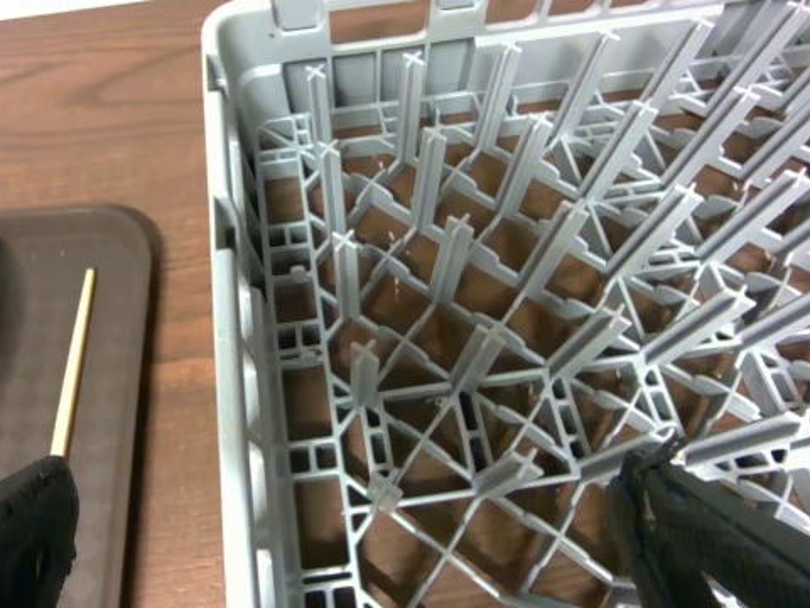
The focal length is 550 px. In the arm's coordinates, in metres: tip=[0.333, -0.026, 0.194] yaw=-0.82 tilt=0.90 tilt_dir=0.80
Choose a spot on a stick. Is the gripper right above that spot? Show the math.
Stick: pixel (66, 402)
Spot straight below the gripper: (358, 553)
Offset right in the image ~ -0.165 m
Offset up in the image ~ 0.077 m
Image right, in the arm's axes = (cos(yaw), sin(yaw)) = (cos(-0.82), sin(-0.82)) = (0.682, -0.731)
Image up, in the arm's axes = (-sin(yaw), cos(yaw)) = (0.731, 0.682)
Move = offset right * image right + offset up * image up = -0.165 * (0.682, -0.731) + 0.077 * (0.731, 0.682) = (-0.056, 0.173) m
Target = tip + move = (0.333, -0.026) + (-0.056, 0.173) = (0.277, 0.147) m
Distance to move = sqrt((-0.056)**2 + 0.173**2) = 0.182 m
Lined up (within 0.02 m)? 0.182 >= 0.02, so no
